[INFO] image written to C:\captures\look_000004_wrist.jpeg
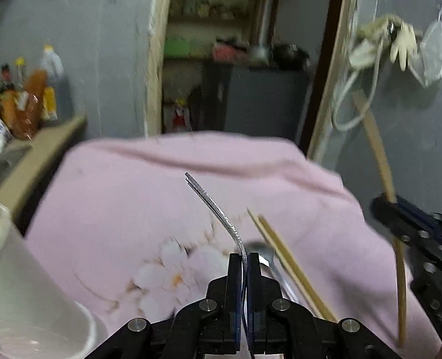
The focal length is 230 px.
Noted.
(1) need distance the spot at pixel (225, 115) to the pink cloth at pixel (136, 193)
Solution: Approximately 935 millimeters.
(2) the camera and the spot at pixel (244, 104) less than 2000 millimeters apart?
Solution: Yes.
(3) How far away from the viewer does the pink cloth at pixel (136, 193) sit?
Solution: Roughly 293 millimeters from the viewpoint.
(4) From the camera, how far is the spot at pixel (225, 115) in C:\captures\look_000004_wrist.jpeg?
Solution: Approximately 1151 millimeters.
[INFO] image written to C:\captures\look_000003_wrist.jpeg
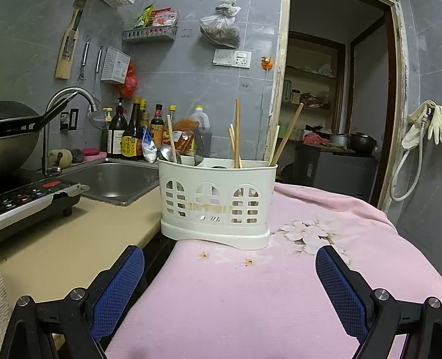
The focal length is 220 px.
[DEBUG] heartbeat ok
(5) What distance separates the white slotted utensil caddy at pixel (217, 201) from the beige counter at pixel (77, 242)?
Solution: About 218 millimeters, straight-line.
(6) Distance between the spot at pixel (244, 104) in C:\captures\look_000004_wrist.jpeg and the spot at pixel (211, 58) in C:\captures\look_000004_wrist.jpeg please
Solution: Close to 874 millimeters.
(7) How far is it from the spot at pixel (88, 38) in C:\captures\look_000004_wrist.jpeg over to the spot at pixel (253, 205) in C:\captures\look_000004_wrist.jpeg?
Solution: About 692 millimeters apart.
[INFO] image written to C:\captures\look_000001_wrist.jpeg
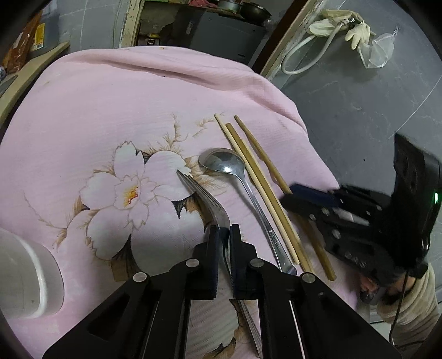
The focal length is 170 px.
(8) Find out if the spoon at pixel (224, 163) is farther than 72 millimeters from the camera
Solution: Yes.
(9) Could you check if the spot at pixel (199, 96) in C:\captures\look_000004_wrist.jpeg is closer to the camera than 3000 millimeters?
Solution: Yes.
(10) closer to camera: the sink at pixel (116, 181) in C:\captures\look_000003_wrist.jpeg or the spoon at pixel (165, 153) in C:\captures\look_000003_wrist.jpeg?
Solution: I'd say the spoon.
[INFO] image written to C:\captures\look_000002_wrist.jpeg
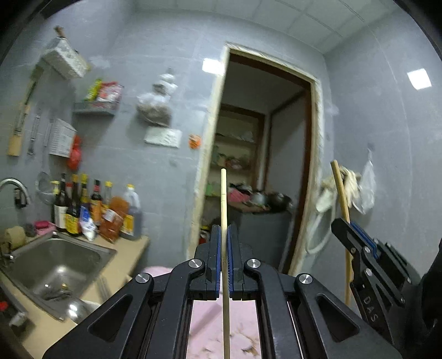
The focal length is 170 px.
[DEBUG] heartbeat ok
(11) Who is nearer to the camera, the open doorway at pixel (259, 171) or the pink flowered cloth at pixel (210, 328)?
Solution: I'd say the pink flowered cloth.
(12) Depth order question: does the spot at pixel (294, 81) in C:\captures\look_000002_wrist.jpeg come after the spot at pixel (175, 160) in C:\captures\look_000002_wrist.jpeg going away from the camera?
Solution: Yes.
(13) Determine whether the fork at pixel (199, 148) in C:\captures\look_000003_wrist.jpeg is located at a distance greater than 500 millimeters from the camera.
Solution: Yes.
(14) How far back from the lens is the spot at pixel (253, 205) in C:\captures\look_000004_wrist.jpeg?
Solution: 302 millimeters, roughly.
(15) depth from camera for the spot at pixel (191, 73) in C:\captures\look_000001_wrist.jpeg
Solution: Looks like 203 millimeters.
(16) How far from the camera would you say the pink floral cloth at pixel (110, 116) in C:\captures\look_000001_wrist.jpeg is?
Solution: 136 millimeters or so.
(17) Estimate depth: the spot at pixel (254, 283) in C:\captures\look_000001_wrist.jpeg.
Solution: Depth: 67 millimeters.
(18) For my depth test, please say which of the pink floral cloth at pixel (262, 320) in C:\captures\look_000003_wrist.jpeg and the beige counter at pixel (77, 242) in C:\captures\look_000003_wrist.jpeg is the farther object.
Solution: That's the beige counter.
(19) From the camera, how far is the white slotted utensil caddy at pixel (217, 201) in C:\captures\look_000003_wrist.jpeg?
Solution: The depth is 310 millimeters.
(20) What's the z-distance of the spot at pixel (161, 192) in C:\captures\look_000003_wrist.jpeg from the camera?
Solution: Close to 348 millimeters.
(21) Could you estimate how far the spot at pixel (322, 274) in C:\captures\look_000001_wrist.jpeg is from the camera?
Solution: About 141 millimeters.
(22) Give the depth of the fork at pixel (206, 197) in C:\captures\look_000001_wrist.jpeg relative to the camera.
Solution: I'd say 135 millimeters.
